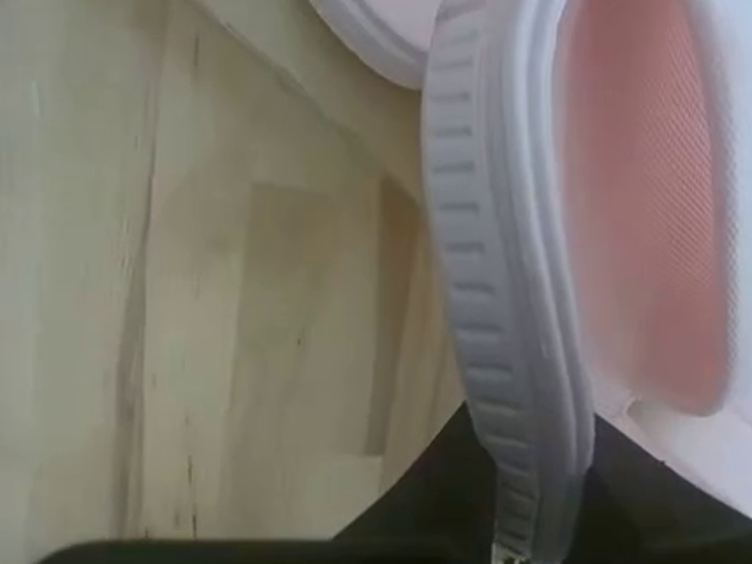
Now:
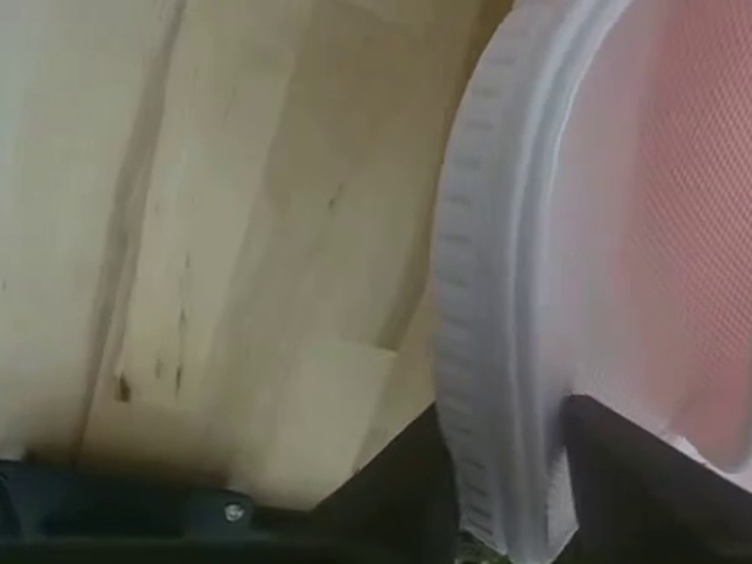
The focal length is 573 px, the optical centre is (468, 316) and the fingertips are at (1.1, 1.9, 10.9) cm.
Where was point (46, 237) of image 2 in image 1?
[65, 424]
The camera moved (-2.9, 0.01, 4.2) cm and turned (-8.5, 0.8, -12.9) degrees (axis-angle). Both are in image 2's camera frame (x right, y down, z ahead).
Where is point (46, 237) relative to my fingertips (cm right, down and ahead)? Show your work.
Same point in image 1: (65, 424)
Lens distortion: small, but the point shifts too little to triangulate reliably
Depth ~ 24.4 cm
Right of the camera ~ -18.2 cm
Down from the camera ~ -3.4 cm
From the fingertips = (right, down, depth) - fingertips = (-18.2, -3.4, 24.4) - (1.1, 1.9, 10.9) = (-19.3, -5.3, 13.5) cm
If I closed now, would that point be between the fingertips? no
